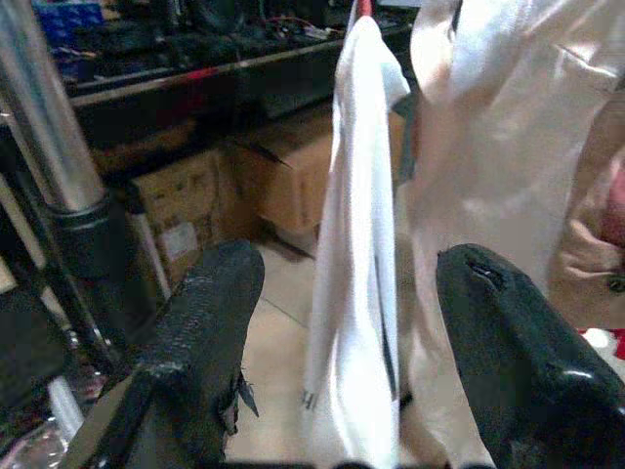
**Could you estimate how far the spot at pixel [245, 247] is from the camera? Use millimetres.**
102 mm.

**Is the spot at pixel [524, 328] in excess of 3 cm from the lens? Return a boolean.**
True

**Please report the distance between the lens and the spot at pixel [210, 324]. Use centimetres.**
6 cm.

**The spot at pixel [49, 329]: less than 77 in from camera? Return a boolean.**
True

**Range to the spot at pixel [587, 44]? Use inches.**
9 in.

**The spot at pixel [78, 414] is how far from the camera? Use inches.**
25 in.

